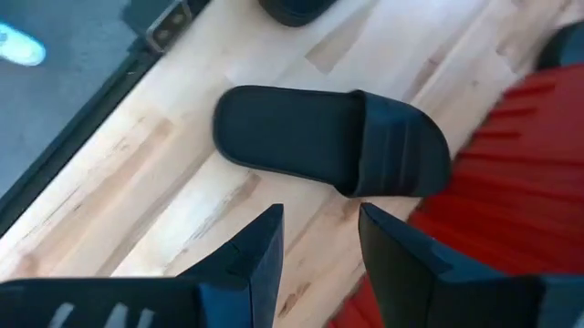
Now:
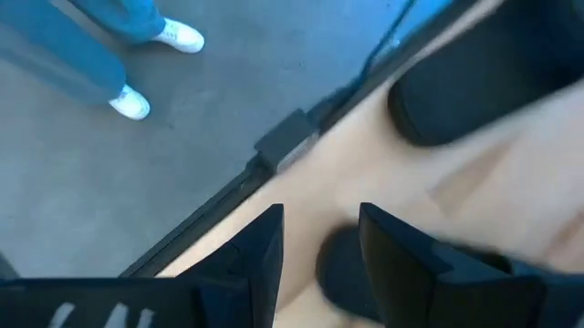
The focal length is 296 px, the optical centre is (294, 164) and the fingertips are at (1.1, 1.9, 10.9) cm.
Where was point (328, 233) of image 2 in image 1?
[221, 104]
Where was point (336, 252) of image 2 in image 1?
[227, 115]
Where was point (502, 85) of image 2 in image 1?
out of view
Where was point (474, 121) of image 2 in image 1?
out of view
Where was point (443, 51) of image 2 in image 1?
out of view
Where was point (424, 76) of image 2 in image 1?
out of view
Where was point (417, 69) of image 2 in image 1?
out of view
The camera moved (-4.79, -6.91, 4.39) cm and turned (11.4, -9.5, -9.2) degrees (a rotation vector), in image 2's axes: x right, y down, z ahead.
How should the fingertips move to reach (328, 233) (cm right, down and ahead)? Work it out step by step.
Match in image 1: (221, 104)
Lens distortion: small
Without the rotation = (221, 104) rotated by (-11.4, 9.5, 9.2) degrees = (278, 158)
Parallax in y = 158 - 233 = -75 px
Pixels from centre = 158 - 164 = -6 px
Depth = (focal length × move down - pixels from centre × move ahead) / parallax = (296 × (-6.91) - (-6) × 4.39) / (-75) = (-2045.36 - (-26.34)) / (-75) = -2019.02 / (-75) = 26.9 cm
Right of the camera = (x - centre x) × depth / focal length = (328 - 294) × 26.9 / 296 = 3.1 cm
Down from the camera = (y - centre y) × depth / focal length = (233 - 164) × 26.9 / 296 = 6.3 cm
From the fingertips = (right, down, depth) - fingertips = (3.1, 6.3, 26.9) - (1.1, 1.9, 10.9) = (2.0, 4.4, 16.0) cm
If I closed now, would that point be between the fingertips? no
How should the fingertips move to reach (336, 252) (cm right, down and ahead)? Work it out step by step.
Match in image 1: (227, 115)
Lens distortion: small
Without the rotation = (227, 115) rotated by (-11.4, 9.5, 9.2) degrees = (281, 169)
Parallax in y = 169 - 252 = -83 px
Pixels from centre = 169 - 164 = 5 px
Depth = (focal length × move down - pixels from centre × move ahead) / parallax = (296 × (-6.91) - 5 × 4.39) / (-83) = (-2045.36 - 21.95) / (-83) = -2067.31 / (-83) = 24.9 cm
Right of the camera = (x - centre x) × depth / focal length = (336 - 294) × 24.9 / 296 = 3.5 cm
Down from the camera = (y - centre y) × depth / focal length = (252 - 164) × 24.9 / 296 = 7.4 cm
From the fingertips = (right, down, depth) - fingertips = (3.5, 7.4, 24.9) - (1.1, 1.9, 10.9) = (2.4, 5.5, 14.0) cm
If I closed now, would that point be between the fingertips? no
